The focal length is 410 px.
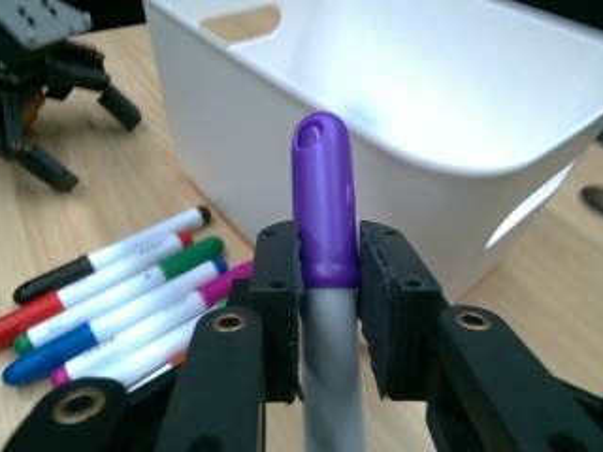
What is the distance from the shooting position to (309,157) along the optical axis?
4.53 inches

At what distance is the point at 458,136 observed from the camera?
0.32 metres

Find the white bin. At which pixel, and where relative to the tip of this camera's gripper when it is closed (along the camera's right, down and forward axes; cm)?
(234, 142), offset (-4.4, -5.3, 11.5)

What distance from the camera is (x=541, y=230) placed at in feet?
1.10

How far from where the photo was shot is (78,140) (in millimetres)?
374

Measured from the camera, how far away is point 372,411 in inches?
8.90

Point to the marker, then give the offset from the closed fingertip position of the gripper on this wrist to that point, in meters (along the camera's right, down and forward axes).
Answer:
(325, 198), offset (0.000, -0.014, -0.005)

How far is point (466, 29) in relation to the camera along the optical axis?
282mm

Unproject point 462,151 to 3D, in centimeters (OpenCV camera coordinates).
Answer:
(12.6, -5.8, 32.2)

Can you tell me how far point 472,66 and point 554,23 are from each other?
56 millimetres

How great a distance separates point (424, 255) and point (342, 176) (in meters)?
0.07

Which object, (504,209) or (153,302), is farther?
(153,302)

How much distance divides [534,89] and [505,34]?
4.0 centimetres

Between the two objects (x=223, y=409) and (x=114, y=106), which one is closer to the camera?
(x=223, y=409)

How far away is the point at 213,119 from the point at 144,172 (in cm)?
14.3

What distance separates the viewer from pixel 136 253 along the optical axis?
0.27 meters

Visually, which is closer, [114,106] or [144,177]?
[144,177]

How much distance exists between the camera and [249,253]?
296 mm

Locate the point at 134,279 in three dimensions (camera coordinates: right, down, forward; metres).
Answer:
(-0.105, 0.034, 0.256)
